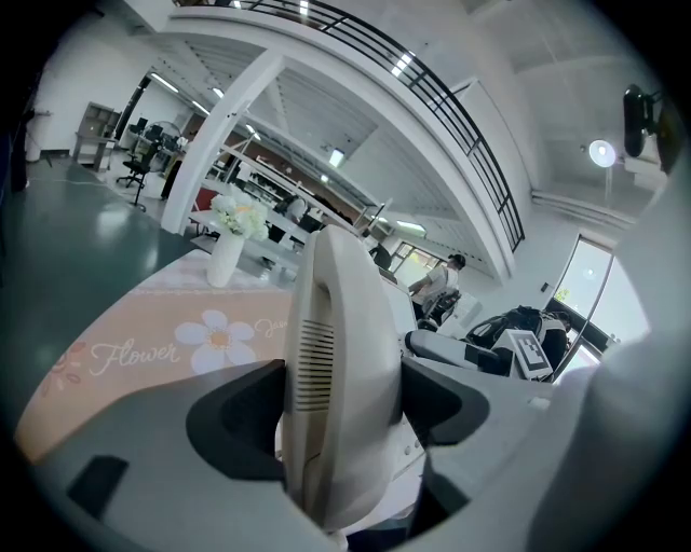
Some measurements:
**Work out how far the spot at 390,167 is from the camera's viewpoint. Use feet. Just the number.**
8.6

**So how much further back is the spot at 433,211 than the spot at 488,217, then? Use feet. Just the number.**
3.2

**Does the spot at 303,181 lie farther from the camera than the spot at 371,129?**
yes

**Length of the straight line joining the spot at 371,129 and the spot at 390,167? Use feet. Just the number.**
2.6

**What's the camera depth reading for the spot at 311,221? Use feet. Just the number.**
7.8

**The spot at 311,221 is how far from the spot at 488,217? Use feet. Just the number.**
9.0

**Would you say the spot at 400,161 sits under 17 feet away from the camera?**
yes

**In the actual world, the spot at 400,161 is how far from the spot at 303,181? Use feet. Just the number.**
14.0

